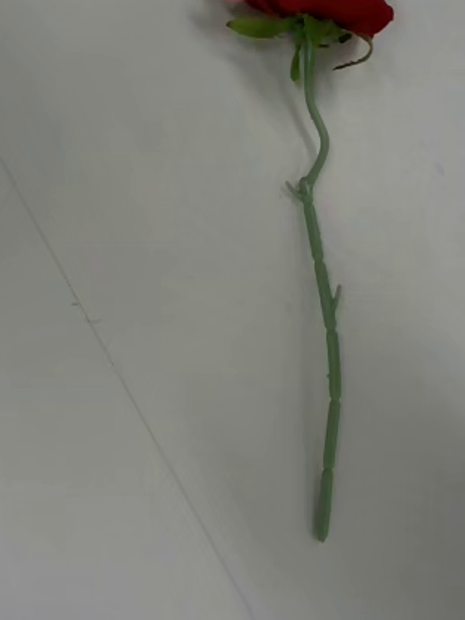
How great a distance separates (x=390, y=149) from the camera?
12.31 inches

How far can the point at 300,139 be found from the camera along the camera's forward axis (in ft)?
0.978

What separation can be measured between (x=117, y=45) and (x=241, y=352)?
0.531ft

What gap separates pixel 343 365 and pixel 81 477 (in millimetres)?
132

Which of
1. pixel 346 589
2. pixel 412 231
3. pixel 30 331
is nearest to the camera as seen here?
pixel 30 331

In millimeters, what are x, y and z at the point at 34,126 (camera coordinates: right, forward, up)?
(-91, 261, 85)

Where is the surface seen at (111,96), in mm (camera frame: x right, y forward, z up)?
(-58, 273, 103)

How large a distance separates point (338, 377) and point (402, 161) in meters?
0.125

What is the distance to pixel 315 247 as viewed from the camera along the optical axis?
0.287 m

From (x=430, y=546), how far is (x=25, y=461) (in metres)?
0.196

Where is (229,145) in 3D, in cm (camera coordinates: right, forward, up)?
(-0.1, 28.6, 8.3)

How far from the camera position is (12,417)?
0.244 m

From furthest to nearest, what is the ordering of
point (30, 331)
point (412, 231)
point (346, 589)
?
point (412, 231) > point (346, 589) > point (30, 331)

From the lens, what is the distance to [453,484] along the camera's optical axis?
0.973 ft

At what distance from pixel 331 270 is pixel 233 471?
4.28 inches

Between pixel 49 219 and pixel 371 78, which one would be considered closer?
pixel 49 219

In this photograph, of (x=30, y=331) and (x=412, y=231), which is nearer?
(x=30, y=331)

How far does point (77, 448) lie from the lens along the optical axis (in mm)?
249

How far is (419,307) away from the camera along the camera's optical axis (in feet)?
0.999

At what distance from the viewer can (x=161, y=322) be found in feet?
0.872

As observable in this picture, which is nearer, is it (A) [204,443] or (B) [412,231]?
(A) [204,443]

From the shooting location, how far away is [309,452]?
0.911 feet

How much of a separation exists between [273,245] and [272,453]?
0.099 meters
